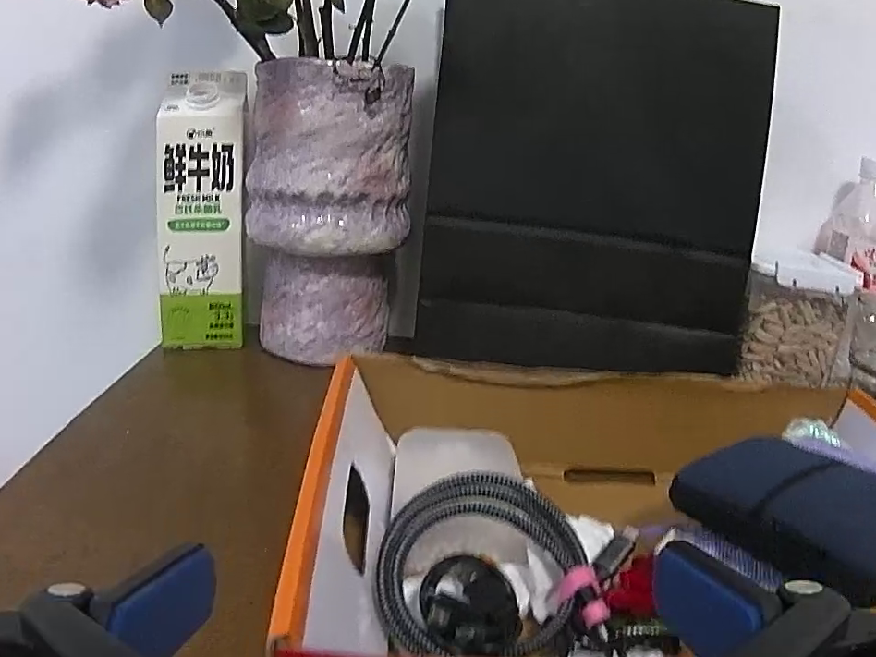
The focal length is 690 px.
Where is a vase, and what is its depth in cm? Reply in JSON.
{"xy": [331, 123], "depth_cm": 47.2}
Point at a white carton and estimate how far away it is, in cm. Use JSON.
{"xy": [202, 115], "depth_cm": 50.3}
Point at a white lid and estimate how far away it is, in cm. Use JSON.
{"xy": [788, 265], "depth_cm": 49.3}
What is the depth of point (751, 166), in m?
0.464
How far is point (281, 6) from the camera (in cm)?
45.7
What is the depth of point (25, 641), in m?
0.081
